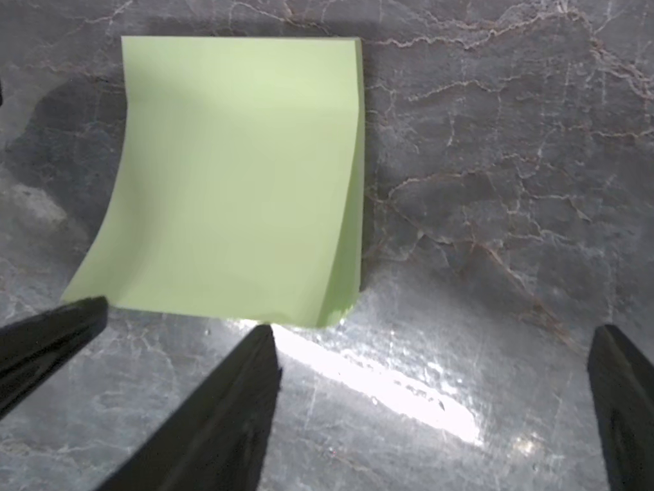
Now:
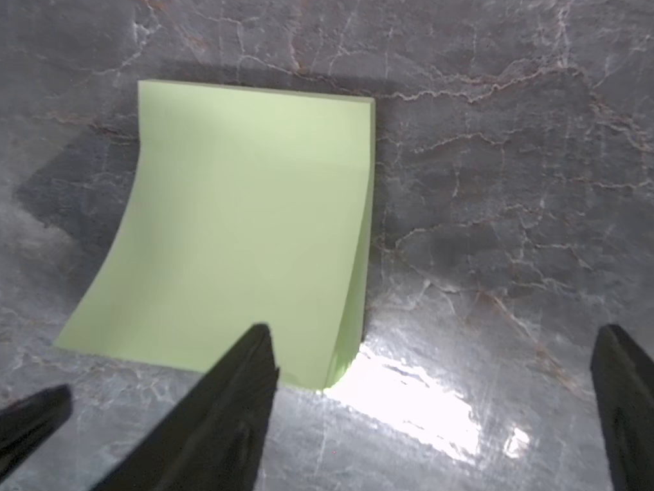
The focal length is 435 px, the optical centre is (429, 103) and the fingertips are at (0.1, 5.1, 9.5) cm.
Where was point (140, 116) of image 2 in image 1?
[126, 68]
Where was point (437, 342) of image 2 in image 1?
[430, 295]
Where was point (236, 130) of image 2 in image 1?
[225, 79]
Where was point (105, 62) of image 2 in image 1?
[97, 10]
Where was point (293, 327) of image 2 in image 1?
[283, 275]
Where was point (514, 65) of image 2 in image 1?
[512, 10]
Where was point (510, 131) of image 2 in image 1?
[507, 78]
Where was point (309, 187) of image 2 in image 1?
[301, 135]
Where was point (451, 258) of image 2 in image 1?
[445, 209]
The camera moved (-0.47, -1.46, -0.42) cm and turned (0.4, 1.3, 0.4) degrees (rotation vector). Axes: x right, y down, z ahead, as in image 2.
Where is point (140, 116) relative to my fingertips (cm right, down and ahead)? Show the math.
In image 1: (126, 68)
Lens distortion: small
Corrected for the turn = (126, 68) rotated by (-0.4, -1.3, -0.4) degrees = (111, 73)
Shift in y = 73 - 116 = -43 px
Pixels from centre = 73 - 103 = -30 px
Depth = (focal length * move down - pixels from centre * move ahead) / shift = (435 * (-1.46) - (-30) * (-0.42)) / (-43) = (-635.1 - 12.6) / (-43) = -647.7 / (-43) = 15.1 cm
Right of the camera = (x - centre x) * depth / focal length = (140 - 429) * 15.1 / 435 = -10.0 cm
Down from the camera = (y - centre y) * depth / focal length = (116 - 103) * 15.1 / 435 = 0.5 cm
Offset = (right, down, depth) - fingertips = (-10.0, 0.5, 15.1) - (0.1, 5.1, 9.5) = (-10.1, -4.6, 5.6) cm
Between the fingers? no
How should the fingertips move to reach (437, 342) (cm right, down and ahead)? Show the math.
In image 1: (430, 295)
Lens distortion: small
Corrected for the turn = (430, 295) rotated by (-0.4, -1.3, -0.4) degrees = (421, 299)
Shift in y = 299 - 342 = -43 px
Pixels from centre = 299 - 103 = 196 px
Depth = (focal length * move down - pixels from centre * move ahead) / shift = (435 * (-1.46) - 196 * (-0.42)) / (-43) = (-635.1 - (-82.32)) / (-43) = -552.78 / (-43) = 12.9 cm
Right of the camera: about 0.2 cm
Down from the camera: about 6.6 cm
Offset = (right, down, depth) - fingertips = (0.2, 6.6, 12.9) - (0.1, 5.1, 9.5) = (0.1, 1.5, 3.4) cm
Between the fingers? no
